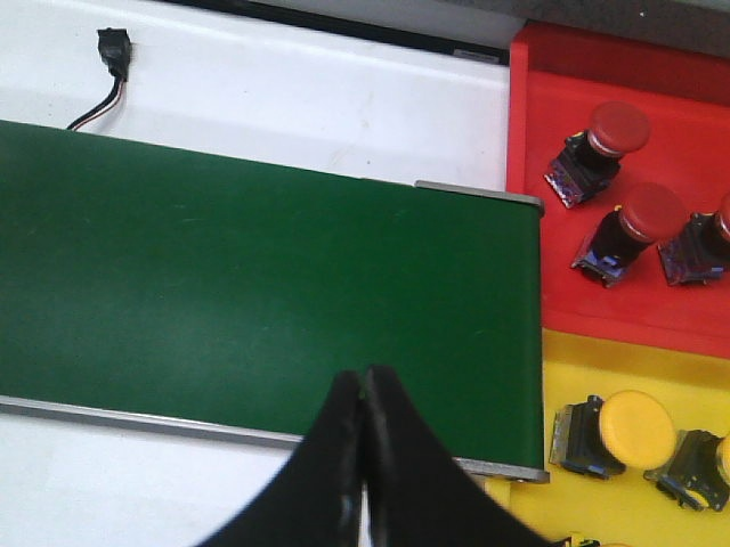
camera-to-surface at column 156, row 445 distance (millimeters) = 326
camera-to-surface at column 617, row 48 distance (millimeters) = 434
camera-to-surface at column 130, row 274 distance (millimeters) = 293
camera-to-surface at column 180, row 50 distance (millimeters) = 443
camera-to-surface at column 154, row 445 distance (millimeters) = 326
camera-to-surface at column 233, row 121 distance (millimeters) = 422
